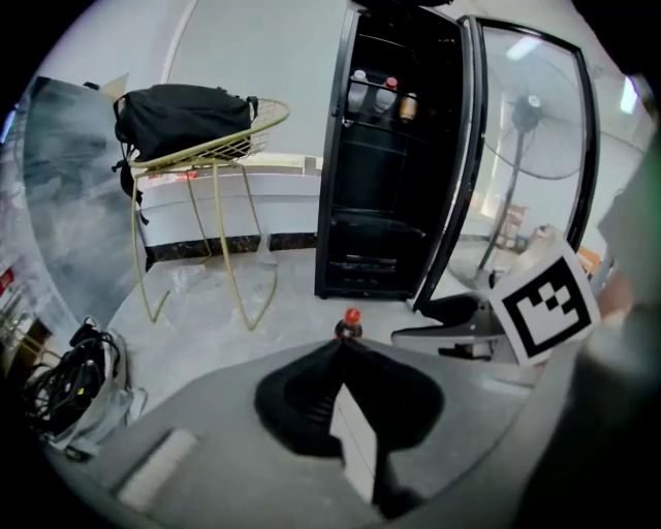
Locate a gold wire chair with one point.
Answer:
(216, 146)

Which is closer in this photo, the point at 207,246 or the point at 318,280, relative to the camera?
the point at 318,280

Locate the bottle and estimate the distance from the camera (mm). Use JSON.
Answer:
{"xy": [351, 322], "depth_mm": 296}

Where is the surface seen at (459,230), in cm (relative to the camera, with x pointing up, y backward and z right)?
(8.6, -37.9, 35.2)

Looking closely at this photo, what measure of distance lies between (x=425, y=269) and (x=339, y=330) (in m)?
0.398

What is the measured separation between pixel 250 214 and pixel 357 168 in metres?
0.563

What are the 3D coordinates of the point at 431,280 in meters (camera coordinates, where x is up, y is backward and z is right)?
(-0.066, -0.471, 0.313)

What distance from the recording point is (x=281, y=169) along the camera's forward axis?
0.886m

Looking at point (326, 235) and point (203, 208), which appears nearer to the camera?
point (326, 235)

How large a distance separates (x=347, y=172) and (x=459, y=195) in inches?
17.44

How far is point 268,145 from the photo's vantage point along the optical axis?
746mm

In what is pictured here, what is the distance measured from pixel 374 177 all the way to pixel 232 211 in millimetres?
697

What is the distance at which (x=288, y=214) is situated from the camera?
31.17 inches

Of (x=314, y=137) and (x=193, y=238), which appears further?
(x=314, y=137)

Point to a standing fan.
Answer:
(533, 135)

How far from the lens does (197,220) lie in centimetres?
62.8

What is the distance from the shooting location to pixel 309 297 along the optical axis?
57.7 cm

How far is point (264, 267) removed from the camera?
70.6 cm

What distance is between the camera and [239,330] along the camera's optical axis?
410 millimetres

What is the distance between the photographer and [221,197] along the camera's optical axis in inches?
24.87
